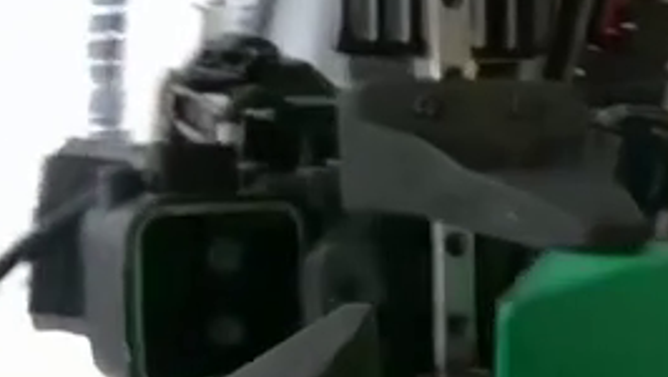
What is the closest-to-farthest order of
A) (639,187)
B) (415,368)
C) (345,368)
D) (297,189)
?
1. (345,368)
2. (415,368)
3. (297,189)
4. (639,187)

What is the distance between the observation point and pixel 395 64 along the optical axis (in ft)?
0.68

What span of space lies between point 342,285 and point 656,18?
3737 mm

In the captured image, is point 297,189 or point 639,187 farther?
point 639,187

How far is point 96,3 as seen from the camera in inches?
148.72

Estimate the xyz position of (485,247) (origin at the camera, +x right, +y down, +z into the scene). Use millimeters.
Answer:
(38, 15, 198)

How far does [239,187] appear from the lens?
0.723 ft

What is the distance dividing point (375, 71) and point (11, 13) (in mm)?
3625

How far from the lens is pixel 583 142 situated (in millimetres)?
178

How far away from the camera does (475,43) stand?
0.20m

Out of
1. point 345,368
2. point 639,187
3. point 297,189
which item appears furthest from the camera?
point 639,187

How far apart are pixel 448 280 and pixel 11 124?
370.8 cm

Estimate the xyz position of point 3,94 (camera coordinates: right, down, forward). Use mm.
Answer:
(-1293, -378, 3585)

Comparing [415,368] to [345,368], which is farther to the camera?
[415,368]

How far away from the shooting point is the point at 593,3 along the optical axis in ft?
12.04

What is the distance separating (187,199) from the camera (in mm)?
205

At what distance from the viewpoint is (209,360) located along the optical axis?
205 mm

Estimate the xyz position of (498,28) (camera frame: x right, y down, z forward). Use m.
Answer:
(0.044, -0.042, 0.211)

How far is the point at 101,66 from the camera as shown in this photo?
3.84m

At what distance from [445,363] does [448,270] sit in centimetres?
2.3

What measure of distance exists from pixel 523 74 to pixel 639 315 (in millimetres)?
109
